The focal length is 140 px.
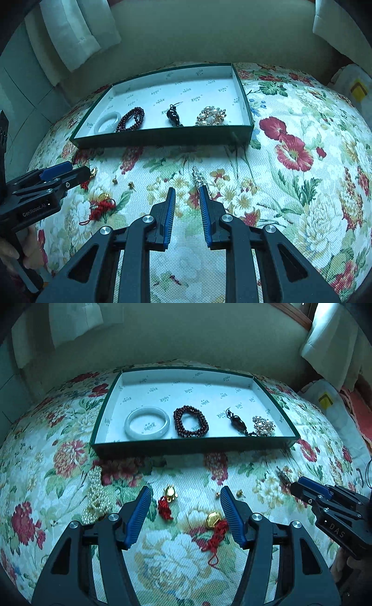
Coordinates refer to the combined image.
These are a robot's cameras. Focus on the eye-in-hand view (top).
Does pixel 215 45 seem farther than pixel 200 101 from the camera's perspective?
Yes

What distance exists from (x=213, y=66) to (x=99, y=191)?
330 millimetres

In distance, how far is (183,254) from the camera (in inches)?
4.62

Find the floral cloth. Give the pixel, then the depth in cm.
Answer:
[302,186], 12.7 cm

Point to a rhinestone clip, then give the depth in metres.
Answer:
(199, 177), 0.160 metres

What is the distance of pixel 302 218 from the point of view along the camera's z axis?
0.352 feet

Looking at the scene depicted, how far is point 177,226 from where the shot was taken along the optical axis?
13.6 centimetres

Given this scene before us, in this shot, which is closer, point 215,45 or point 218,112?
point 218,112

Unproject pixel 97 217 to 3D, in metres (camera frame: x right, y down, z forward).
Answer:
(-0.121, 0.082, 0.151)

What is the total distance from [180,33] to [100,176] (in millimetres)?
513

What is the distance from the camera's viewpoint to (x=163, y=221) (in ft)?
0.262

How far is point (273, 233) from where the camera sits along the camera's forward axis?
6.0cm

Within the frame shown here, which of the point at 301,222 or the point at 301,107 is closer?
the point at 301,222

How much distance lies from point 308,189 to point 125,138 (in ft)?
0.842

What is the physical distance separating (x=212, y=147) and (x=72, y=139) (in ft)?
0.868

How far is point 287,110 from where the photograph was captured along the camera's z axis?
19.7 centimetres

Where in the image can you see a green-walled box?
(162, 137)

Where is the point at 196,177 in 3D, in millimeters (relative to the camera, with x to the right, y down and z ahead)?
(10, 24, 162)

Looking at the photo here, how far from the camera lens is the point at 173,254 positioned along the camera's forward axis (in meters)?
0.119

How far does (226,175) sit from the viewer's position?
0.158 metres
